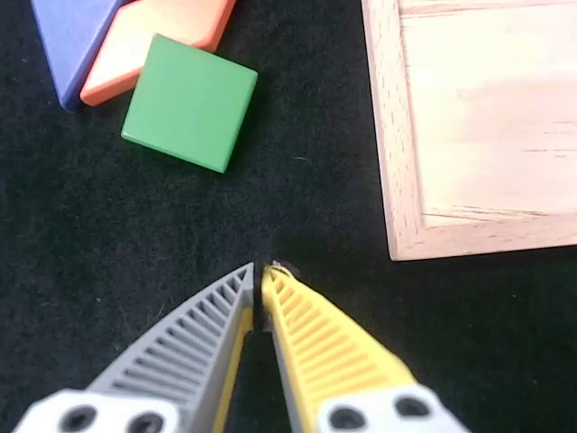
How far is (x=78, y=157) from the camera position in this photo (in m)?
0.144

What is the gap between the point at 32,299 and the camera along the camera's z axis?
0.141 metres

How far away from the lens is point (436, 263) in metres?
0.139

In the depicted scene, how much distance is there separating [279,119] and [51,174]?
8.2 centimetres

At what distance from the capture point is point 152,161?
0.144 m

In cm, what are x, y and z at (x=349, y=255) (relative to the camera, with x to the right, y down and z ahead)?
(2.4, 1.5, 14.0)

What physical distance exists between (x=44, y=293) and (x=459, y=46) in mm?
166

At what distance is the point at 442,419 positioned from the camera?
7.1 centimetres

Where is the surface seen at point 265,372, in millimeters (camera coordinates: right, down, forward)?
(-4, 53, 136)

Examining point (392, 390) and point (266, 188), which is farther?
point (266, 188)

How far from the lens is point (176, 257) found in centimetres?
14.1

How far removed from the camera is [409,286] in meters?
0.139

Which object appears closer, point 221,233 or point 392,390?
point 392,390

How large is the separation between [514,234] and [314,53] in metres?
0.092

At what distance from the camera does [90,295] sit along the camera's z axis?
14.0cm

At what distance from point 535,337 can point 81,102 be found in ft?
0.570

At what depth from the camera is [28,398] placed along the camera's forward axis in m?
0.138

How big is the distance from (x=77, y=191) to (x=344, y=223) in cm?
9.4

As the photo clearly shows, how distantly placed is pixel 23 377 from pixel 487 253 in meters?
0.162

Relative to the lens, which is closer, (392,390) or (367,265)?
(392,390)

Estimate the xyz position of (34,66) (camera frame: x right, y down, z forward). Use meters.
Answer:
(-0.087, -0.052, 0.147)
